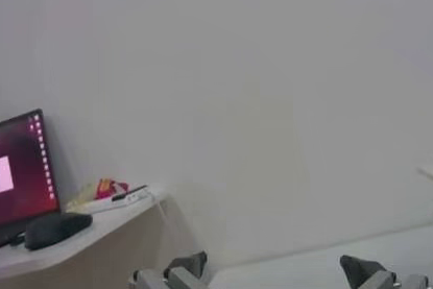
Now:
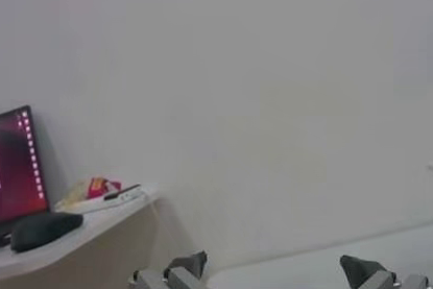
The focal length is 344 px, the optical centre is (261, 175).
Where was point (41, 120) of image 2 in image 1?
[51, 123]
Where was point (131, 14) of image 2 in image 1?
[138, 21]
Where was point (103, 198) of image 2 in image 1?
[111, 199]
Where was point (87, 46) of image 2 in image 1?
[96, 52]
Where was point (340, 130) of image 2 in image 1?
[341, 133]
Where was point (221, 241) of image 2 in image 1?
[225, 241]
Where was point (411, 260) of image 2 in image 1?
[409, 260]
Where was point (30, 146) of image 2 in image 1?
[42, 148]
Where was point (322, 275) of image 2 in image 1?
[322, 275]
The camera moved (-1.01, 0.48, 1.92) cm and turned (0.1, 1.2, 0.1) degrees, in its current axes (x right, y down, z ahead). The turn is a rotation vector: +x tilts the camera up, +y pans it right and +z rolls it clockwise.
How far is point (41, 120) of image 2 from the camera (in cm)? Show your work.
In image 1: (51, 123)
Lens distortion: small
Corrected for the turn = (51, 123) rotated by (-0.1, -1.2, -0.1) degrees = (41, 123)
Parallax in y = 123 - 120 = 3 px, too small to triangulate
Depth by eye ≈ 72.6 cm
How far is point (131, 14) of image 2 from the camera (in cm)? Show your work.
In image 1: (138, 21)
Lens distortion: small
Corrected for the turn = (138, 21) rotated by (-0.1, -1.2, -0.1) degrees = (130, 21)
Parallax in y = 21 - 14 = 7 px, too small to triangulate
Depth by eye ≈ 65.2 cm
